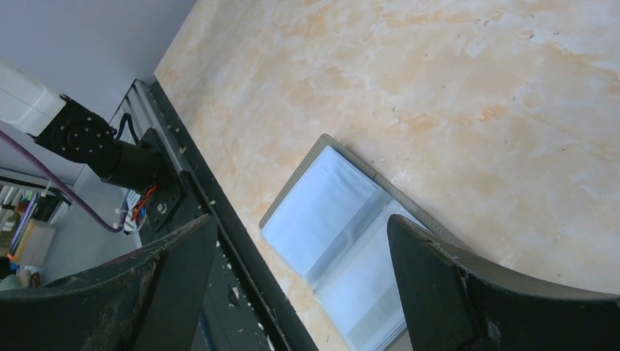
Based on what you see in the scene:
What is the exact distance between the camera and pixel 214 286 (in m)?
0.325

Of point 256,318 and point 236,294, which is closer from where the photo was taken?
point 256,318

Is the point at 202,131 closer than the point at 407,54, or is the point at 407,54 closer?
the point at 407,54

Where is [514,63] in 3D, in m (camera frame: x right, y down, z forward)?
(0.137, -0.077, 0.209)

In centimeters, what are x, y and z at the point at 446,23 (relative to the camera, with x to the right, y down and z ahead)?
(10.9, -12.3, 25.0)

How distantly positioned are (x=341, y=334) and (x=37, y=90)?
1.279 feet

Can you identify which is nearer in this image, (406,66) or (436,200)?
(436,200)

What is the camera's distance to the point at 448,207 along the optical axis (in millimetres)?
209

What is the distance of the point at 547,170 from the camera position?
0.181 meters

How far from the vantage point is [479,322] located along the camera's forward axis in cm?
7.1

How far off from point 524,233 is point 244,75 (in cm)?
35.2

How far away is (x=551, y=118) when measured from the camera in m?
0.187

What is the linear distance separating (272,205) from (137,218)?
0.284m

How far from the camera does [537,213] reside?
0.178m

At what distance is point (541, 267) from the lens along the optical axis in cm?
17.0

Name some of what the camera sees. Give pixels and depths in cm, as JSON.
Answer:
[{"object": "black base rail", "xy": [224, 240], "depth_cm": 34.6}]

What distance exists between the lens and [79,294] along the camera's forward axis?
6.0cm

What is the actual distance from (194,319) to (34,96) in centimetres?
35.7
